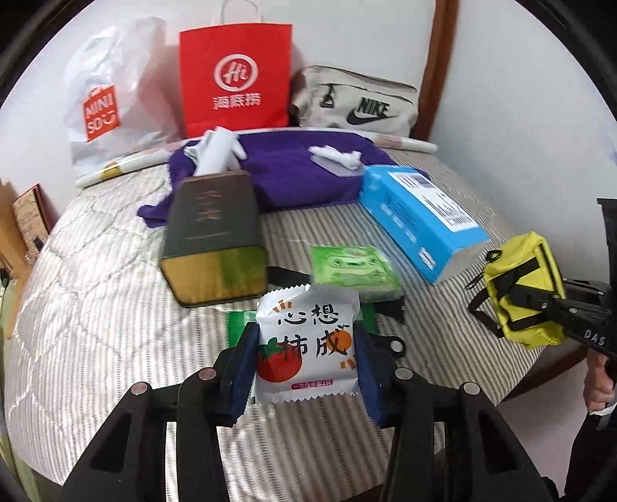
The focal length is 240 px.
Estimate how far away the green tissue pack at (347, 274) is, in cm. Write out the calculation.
Actual size: about 7.4 cm
Edges: (311, 274), (396, 274)
Apparent size = 396 - 311 = 85 px
Distance = focal length * actual size / apparent size = 240 * 7.4 / 85 = 20.9 cm
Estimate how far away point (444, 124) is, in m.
0.57
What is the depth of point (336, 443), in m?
0.13
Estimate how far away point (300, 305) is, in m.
0.12
